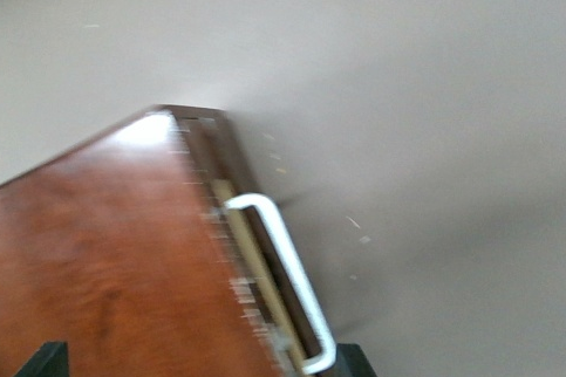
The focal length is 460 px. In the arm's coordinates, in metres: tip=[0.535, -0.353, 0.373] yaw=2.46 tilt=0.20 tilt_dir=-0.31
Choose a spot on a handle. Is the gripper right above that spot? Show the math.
Handle: pixel (268, 212)
Where the gripper would land: (269, 214)
Offset right in the image ≈ 0.000 m
Offset up in the image ≈ 0.002 m
Image right, in the arm's axes = (cos(yaw), sin(yaw)) = (cos(2.46), sin(2.46)) = (-0.777, 0.630)
Image up, in the arm's axes = (-sin(yaw), cos(yaw)) = (-0.630, -0.777)
Move = offset right × image right + offset up × image up = 0.000 × (-0.777, 0.630) + 0.002 × (-0.630, -0.777) = (-0.001, -0.002) m
New position = tip + move = (0.535, -0.353) + (-0.001, -0.002) = (0.534, -0.355) m
Length of the move = √((-0.001)² + (-0.002)²) = 0.002 m
Lined up (within 0.02 m)? 0.002 < 0.02, so yes
